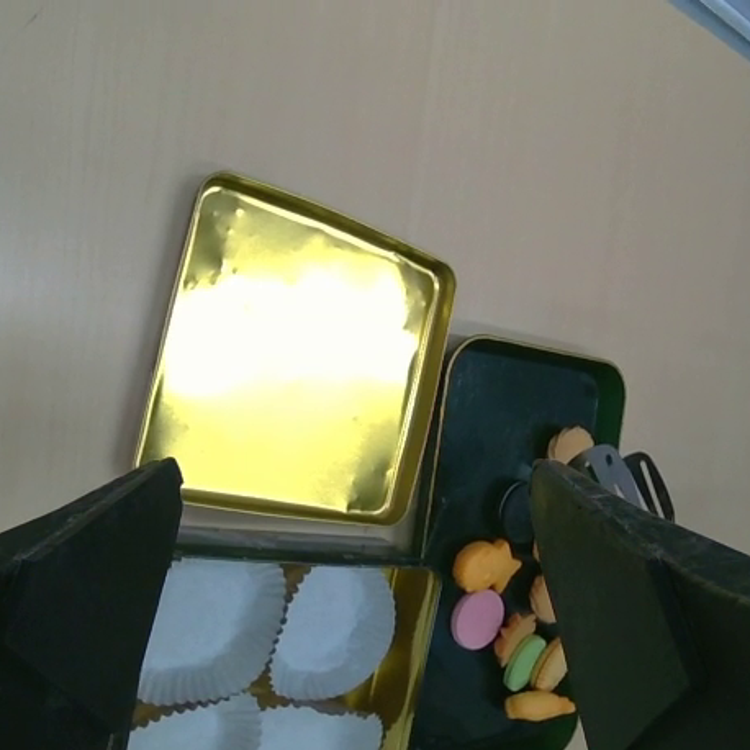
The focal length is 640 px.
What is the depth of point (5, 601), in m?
0.079
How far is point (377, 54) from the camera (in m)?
0.384
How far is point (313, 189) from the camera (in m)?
0.371
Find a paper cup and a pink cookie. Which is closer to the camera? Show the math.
Paper cup: at (336, 634), depth ≈ 39.3 cm
Pink cookie: at (478, 614), depth ≈ 45.5 cm
Comparison: 39.3 < 45.5
Closer: paper cup
